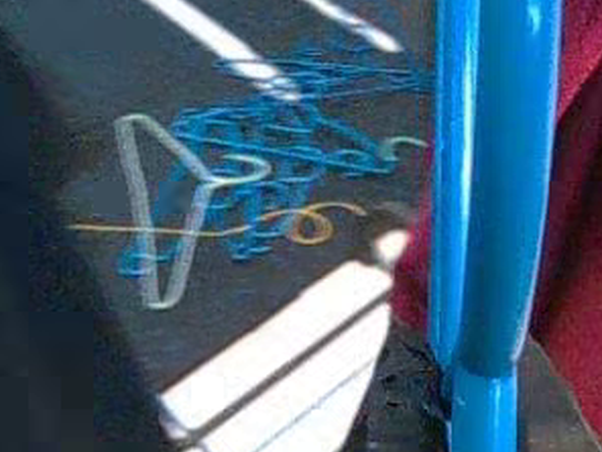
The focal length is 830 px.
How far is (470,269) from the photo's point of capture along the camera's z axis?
6.5cm

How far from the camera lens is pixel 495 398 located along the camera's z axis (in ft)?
0.225

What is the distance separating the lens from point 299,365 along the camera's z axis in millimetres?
953

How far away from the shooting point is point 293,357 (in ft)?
3.159

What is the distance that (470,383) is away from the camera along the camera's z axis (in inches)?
2.73

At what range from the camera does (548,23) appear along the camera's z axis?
0.198 feet

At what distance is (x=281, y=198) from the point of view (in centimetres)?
113.1
